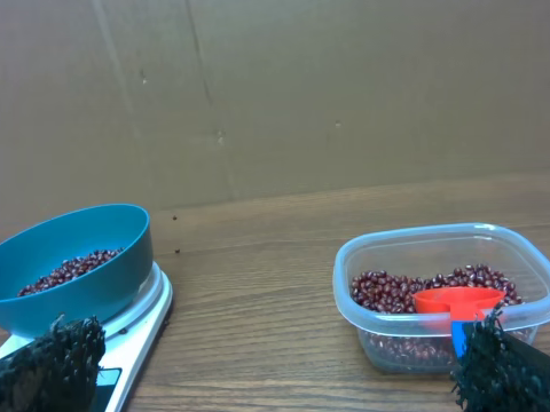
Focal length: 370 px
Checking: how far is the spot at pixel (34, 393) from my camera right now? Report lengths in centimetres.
7 centimetres from the camera.
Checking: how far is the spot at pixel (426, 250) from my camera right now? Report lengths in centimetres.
33 centimetres from the camera.
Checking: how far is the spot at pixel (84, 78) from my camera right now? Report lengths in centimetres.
59 centimetres from the camera.
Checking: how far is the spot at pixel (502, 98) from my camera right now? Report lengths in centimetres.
53 centimetres from the camera.
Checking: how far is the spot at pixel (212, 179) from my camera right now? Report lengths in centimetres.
64 centimetres from the camera.
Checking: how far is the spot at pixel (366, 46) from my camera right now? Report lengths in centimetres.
52 centimetres from the camera.
